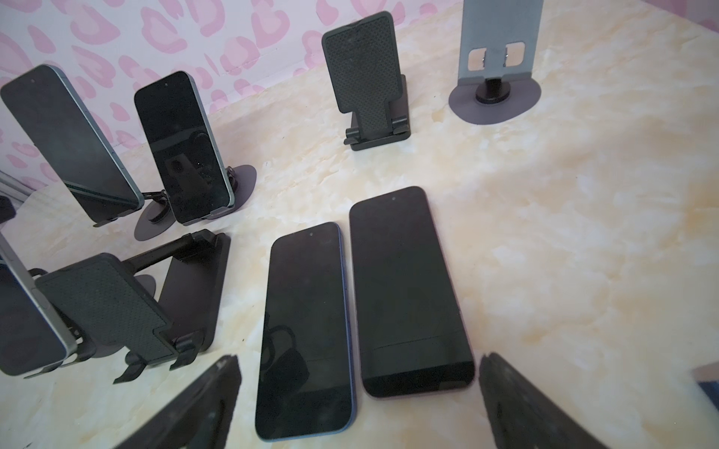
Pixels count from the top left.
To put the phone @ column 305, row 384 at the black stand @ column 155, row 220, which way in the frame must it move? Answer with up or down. up
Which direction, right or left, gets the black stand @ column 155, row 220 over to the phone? right
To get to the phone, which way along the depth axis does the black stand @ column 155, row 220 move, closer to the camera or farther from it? closer
